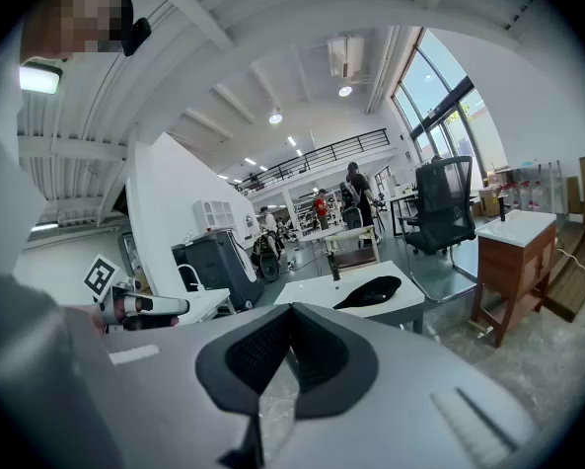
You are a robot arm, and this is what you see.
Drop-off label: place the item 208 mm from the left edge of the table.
> Compute the depth of the point at (370, 292) in camera coordinates. I need it in m. No need to be exact. Answer in a sentence.
I'd estimate 0.6 m.
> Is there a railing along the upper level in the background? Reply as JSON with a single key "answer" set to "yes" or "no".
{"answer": "yes"}
> Identify the one closer to the camera: the point at (367, 315) or the point at (326, 103). Answer in a sentence.
The point at (367, 315) sits closer.
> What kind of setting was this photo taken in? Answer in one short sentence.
It was taken indoors in a large, high-ceilinged workshop or office space.
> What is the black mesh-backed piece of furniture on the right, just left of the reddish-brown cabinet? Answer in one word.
Chair
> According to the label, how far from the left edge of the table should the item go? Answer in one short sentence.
It should go 208 mm from the left edge of the table.
